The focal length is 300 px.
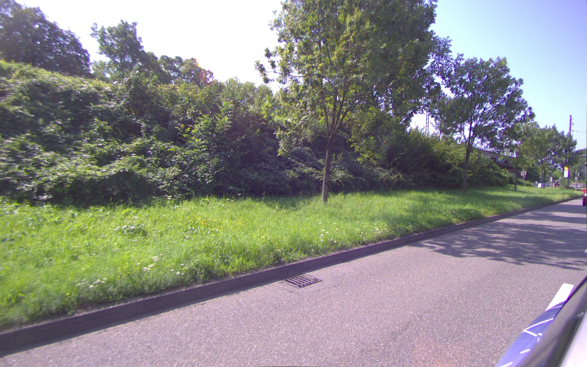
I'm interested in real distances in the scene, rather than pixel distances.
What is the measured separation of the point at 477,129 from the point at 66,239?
67.0 feet

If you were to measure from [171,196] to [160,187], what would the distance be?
0.45 metres

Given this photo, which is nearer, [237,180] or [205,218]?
[205,218]

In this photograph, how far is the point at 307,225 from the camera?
736 centimetres

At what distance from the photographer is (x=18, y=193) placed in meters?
7.35

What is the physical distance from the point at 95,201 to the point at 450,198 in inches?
641

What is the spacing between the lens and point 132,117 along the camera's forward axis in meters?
12.8

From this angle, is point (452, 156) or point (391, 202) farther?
point (452, 156)

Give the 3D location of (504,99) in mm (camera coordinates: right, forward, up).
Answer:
(13340, 18831, 4826)

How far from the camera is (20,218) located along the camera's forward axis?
604 cm

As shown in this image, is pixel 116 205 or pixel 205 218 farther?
pixel 116 205

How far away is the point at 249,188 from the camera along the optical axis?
12281 millimetres

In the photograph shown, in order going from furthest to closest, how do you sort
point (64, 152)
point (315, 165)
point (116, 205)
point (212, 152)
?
1. point (315, 165)
2. point (212, 152)
3. point (64, 152)
4. point (116, 205)

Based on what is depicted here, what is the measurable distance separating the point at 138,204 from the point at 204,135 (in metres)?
5.20

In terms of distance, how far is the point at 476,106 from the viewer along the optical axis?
69.0 feet

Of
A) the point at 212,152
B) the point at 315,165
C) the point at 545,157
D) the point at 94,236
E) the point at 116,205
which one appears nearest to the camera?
the point at 94,236

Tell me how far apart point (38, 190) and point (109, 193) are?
5.25ft

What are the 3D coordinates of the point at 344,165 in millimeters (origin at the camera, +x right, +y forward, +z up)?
(3258, 18006, 835)

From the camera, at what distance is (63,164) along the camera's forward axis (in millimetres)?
8273

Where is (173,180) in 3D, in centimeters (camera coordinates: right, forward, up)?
(-389, 1018, -3)

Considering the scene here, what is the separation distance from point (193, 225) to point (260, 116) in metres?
13.3

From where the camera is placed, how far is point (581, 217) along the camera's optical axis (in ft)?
41.1

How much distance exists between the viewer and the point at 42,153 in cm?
920
